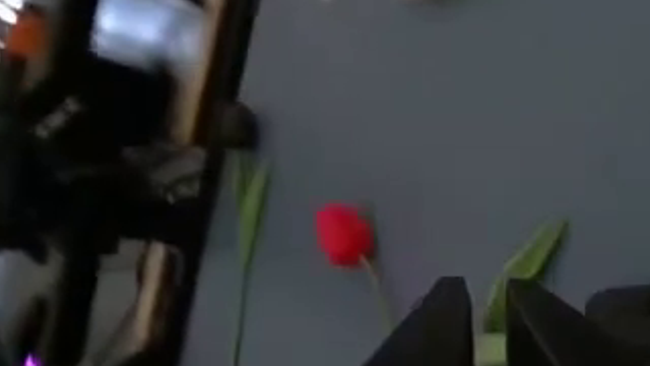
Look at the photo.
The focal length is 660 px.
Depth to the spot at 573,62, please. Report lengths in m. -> 0.333 metres
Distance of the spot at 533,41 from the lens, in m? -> 0.362 metres
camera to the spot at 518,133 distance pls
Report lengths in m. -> 0.357 metres
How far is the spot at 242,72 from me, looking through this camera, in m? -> 0.741 metres
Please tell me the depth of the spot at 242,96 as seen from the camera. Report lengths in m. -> 0.732 metres
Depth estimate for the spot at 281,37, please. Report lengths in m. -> 0.671 metres
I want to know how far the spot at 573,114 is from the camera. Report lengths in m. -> 0.326 metres
